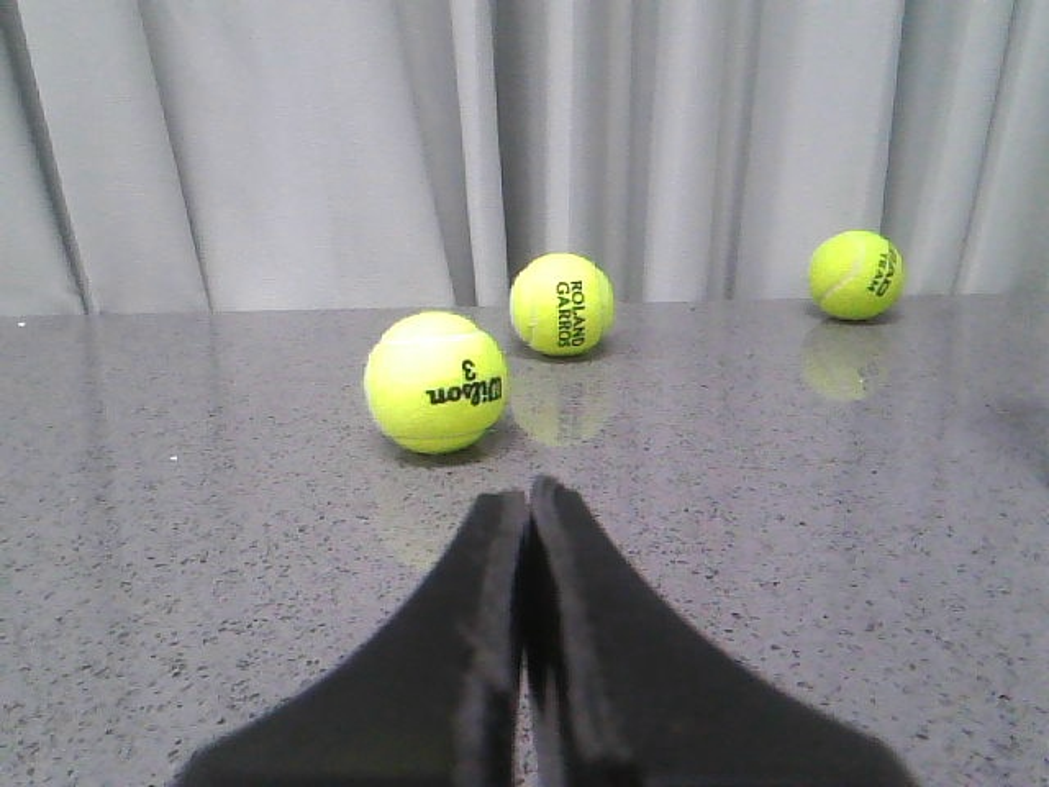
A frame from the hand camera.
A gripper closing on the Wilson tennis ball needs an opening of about 68 millimetres.
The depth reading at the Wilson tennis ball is 358 millimetres.
